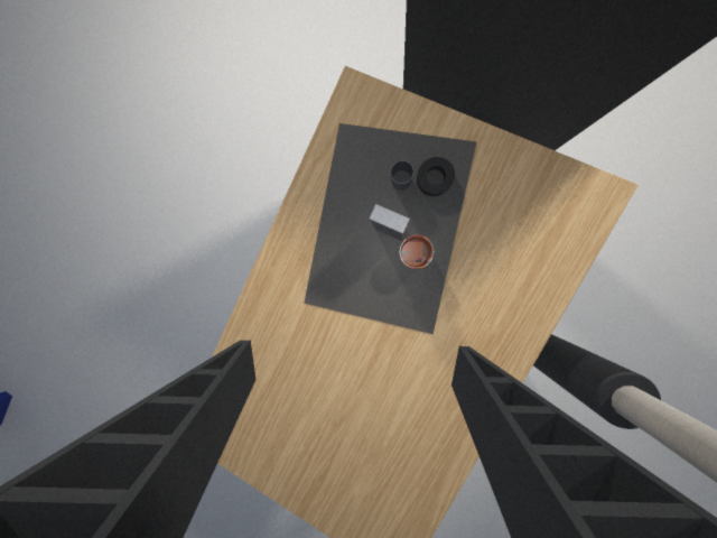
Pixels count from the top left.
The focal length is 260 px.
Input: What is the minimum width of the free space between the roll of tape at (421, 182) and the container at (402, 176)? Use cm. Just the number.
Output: 0.8
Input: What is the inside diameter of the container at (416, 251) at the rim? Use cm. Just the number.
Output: 5.0
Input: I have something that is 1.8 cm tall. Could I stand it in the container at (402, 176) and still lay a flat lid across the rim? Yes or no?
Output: yes
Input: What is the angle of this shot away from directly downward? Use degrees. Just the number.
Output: 8
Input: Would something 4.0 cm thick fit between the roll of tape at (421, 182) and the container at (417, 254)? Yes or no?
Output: yes
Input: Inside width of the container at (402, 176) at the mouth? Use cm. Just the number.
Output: 3.5
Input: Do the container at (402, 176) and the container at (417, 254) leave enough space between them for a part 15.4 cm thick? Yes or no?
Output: no
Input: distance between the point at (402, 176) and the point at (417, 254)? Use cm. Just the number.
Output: 14.1
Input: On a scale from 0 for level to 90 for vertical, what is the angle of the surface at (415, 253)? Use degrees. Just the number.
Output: 0
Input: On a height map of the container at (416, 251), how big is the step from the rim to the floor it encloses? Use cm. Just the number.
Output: 4.5
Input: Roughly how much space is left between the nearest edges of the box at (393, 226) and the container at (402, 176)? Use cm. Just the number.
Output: 5.6
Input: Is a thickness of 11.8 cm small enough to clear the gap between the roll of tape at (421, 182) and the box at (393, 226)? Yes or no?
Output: no
